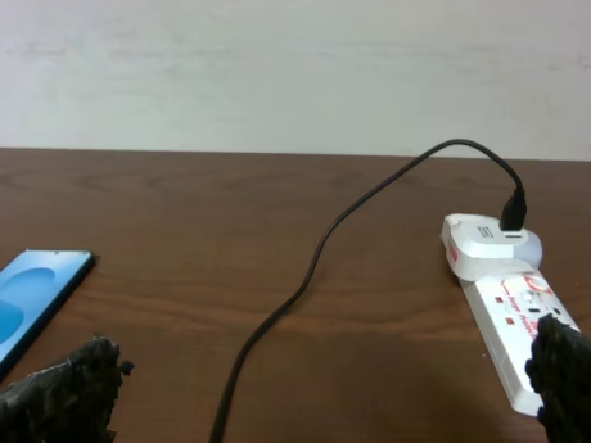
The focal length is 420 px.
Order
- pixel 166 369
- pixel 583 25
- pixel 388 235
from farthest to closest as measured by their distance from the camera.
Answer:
pixel 583 25 → pixel 388 235 → pixel 166 369

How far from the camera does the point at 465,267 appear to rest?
33.2 centimetres

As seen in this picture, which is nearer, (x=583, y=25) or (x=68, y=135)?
(x=583, y=25)

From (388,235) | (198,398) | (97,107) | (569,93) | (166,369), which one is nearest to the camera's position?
(198,398)

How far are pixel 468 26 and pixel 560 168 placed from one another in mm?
239

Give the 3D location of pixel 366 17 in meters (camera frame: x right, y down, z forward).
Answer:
(0.089, -0.254, 0.512)

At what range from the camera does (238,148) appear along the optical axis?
622 millimetres

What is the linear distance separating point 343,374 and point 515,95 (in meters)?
0.458

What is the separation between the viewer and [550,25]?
49.8cm

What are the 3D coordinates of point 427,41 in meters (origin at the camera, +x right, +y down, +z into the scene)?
(0.168, -0.229, 0.520)

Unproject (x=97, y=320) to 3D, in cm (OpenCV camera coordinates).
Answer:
(-15.7, 7.8, 33.4)

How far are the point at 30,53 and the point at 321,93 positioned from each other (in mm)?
405

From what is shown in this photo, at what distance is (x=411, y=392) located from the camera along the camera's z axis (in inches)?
10.76

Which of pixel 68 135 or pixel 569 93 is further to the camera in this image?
pixel 68 135

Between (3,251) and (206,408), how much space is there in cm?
28.8

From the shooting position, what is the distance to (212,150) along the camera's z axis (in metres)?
0.627

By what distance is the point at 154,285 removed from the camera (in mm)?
369

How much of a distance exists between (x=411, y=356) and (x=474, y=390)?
0.151ft

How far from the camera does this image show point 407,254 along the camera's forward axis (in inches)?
15.86

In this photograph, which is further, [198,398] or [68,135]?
[68,135]

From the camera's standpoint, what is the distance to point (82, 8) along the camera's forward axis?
0.542 m

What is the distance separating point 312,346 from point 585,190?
0.429 meters

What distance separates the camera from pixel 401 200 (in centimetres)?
49.3
